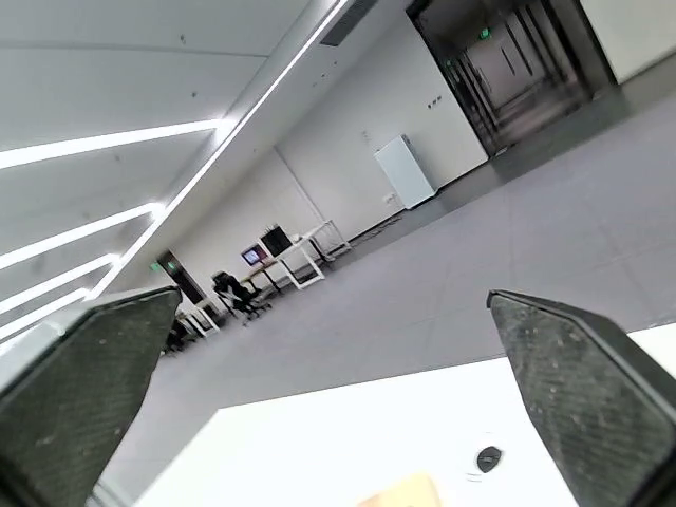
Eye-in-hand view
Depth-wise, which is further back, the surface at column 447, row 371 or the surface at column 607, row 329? The surface at column 447, row 371, I'd say.
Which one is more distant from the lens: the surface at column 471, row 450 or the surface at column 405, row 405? That's the surface at column 405, row 405.
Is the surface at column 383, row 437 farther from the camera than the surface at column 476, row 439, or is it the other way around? The surface at column 383, row 437 is the farther one.
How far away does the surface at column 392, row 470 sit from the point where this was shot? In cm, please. 35.3 cm from the camera.
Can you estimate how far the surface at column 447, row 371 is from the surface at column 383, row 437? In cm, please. They're about 12.0 cm apart.
